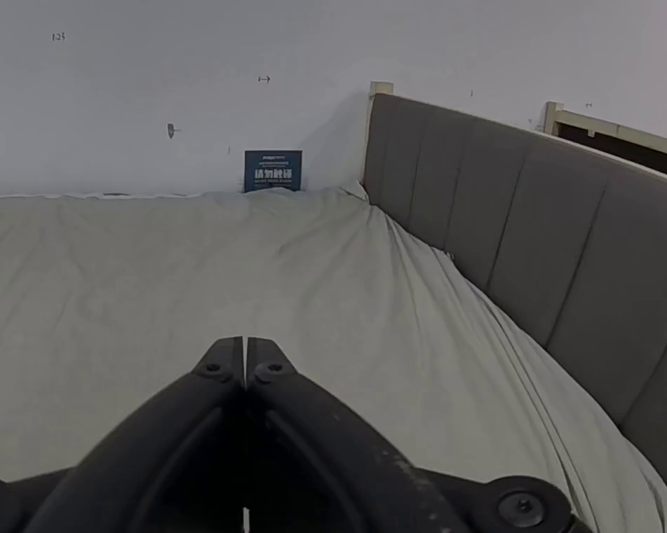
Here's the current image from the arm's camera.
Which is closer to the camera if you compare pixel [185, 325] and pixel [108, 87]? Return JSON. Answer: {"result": "pixel [185, 325]"}
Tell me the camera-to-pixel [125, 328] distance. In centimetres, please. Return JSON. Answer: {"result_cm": 52.4}
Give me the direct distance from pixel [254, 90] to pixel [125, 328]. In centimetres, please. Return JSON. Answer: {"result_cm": 79.6}
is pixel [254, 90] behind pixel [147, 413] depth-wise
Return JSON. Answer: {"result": true}
